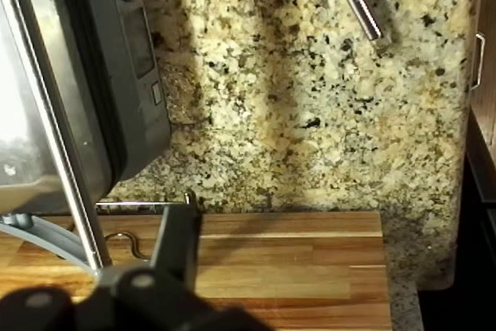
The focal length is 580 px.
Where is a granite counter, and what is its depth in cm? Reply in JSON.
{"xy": [292, 68], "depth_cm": 62.2}
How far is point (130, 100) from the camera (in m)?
0.589
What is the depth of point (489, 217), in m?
0.952
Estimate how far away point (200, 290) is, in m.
0.600
